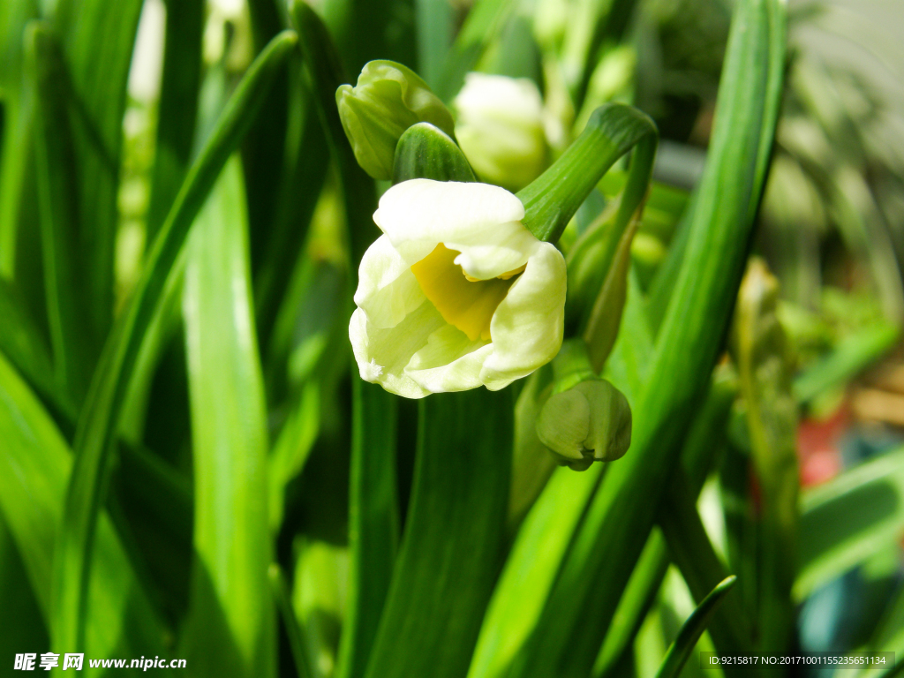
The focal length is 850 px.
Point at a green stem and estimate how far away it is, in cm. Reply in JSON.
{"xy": [591, 169], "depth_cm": 11.5}
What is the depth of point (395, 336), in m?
0.109
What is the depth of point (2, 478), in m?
0.161
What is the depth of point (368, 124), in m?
0.120
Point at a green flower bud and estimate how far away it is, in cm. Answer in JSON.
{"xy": [583, 412], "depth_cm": 11.7}
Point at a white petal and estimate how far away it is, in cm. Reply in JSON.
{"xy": [456, 224], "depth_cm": 9.9}
